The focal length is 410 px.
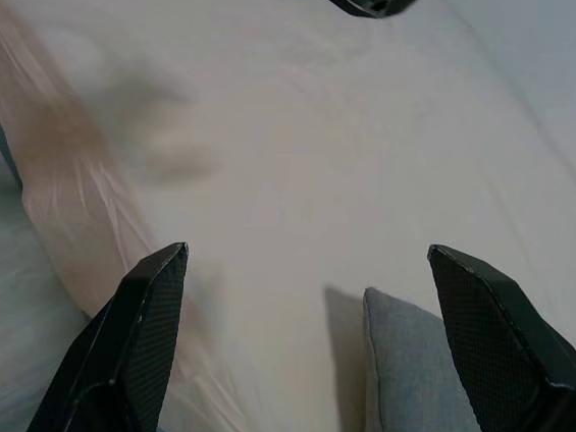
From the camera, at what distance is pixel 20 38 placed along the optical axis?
1.218 ft

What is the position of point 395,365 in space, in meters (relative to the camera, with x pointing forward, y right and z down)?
(0.284, 0.072, 0.101)

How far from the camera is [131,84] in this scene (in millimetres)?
368

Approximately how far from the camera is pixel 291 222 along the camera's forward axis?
1.198 ft

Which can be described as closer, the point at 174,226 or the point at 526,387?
the point at 526,387

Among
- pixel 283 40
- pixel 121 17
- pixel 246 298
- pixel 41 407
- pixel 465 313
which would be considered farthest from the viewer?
pixel 283 40

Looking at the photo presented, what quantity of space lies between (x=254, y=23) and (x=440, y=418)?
44.6 cm

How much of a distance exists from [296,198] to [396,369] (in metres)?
0.168

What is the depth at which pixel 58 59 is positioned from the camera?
360 mm

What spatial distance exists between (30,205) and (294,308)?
0.981 ft

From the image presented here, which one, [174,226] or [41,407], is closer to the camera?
[41,407]

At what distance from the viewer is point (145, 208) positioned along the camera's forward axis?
1.047ft

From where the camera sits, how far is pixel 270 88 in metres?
0.442

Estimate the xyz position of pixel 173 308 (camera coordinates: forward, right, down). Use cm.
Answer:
(10.0, -2.8, 2.2)

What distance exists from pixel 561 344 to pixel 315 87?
43.6 centimetres

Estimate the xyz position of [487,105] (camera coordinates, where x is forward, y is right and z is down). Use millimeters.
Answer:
(740, 358, -199)

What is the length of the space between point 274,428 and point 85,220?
0.229 m

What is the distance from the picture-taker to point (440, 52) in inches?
28.93

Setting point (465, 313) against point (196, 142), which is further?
point (196, 142)

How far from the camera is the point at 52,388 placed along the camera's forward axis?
6.5 cm

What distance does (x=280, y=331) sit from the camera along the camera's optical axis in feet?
1.050

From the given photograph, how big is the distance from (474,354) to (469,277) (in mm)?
16

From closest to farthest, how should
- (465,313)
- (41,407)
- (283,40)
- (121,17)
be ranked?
1. (41,407)
2. (465,313)
3. (121,17)
4. (283,40)
